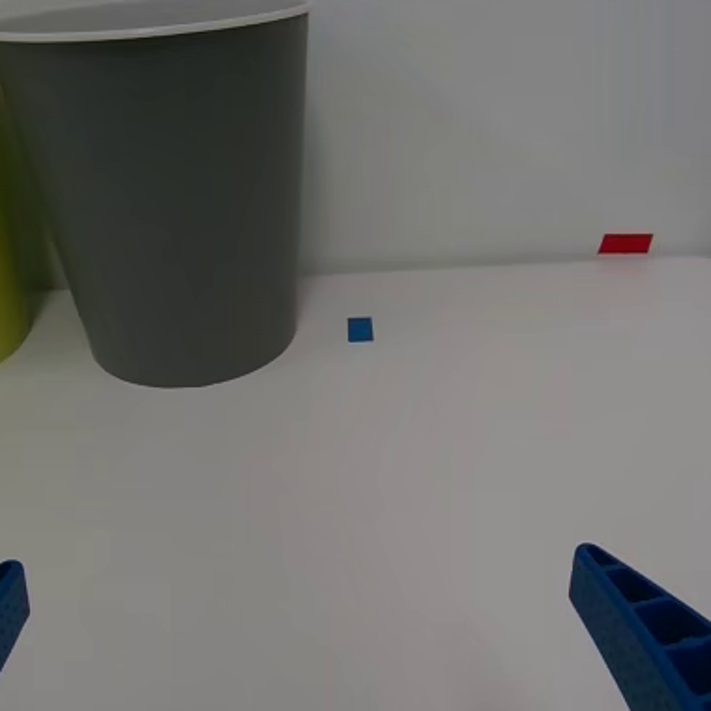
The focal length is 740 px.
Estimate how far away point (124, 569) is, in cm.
36.8
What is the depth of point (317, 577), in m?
0.358
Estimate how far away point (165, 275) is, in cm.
45.7
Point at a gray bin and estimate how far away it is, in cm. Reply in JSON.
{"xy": [167, 176], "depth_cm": 41.9}
